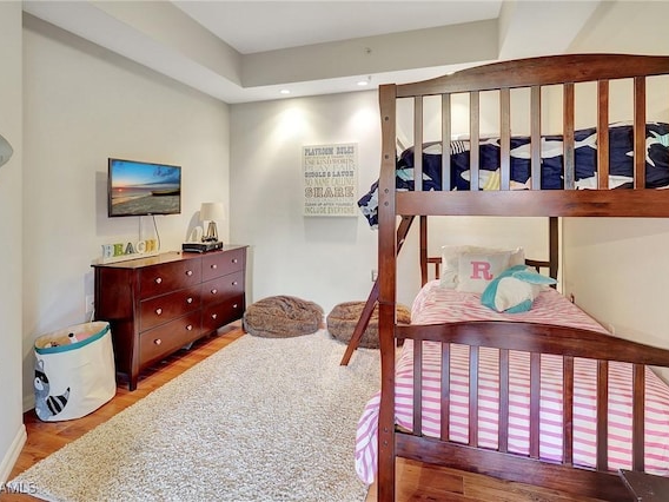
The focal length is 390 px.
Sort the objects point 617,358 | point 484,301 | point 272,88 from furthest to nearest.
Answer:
point 272,88 → point 484,301 → point 617,358

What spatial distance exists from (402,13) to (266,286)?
2.95 m

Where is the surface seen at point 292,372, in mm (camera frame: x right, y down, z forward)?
(-314, 914, 2895)

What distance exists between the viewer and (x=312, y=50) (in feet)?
11.6

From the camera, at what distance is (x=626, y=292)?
2168 mm

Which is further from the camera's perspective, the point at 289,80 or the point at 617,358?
the point at 289,80

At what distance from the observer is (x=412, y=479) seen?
70.6 inches

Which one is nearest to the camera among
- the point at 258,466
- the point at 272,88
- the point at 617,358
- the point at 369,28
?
the point at 617,358

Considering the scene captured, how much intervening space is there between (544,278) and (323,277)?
2237 millimetres

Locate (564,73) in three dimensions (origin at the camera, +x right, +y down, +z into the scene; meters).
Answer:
(0.72, -0.55, 1.21)

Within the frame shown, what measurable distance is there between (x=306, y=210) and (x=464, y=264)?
1.81 m

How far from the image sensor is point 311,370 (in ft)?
9.64

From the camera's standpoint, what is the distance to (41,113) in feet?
8.00

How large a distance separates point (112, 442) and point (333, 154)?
3.06 meters

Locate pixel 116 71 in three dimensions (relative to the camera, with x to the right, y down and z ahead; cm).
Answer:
(-168, -138, 297)

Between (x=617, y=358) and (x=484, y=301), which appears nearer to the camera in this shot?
(x=617, y=358)

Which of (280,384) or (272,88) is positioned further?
(272,88)

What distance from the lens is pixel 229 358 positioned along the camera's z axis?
10.4 feet

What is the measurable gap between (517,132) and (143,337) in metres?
3.55

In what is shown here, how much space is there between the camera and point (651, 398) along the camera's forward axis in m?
1.33

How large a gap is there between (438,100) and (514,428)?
314 cm

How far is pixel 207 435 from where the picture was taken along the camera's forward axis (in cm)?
207

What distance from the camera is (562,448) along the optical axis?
1273 millimetres
